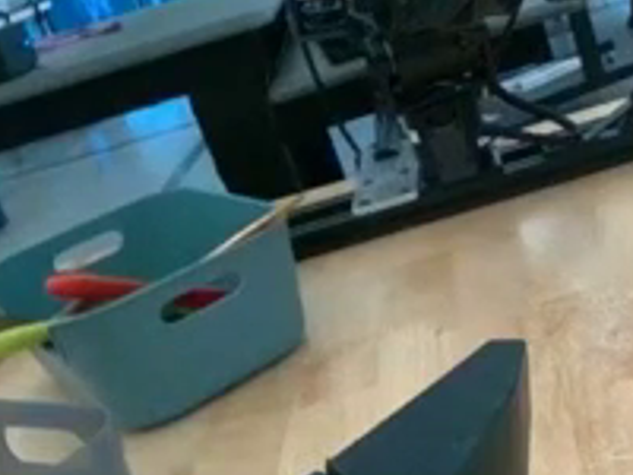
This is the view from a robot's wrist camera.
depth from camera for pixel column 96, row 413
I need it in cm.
44

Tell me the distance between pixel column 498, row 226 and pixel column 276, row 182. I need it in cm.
46

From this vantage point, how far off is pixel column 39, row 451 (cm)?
49

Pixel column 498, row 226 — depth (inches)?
28

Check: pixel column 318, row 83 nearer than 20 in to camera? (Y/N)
N

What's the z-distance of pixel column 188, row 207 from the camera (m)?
0.75

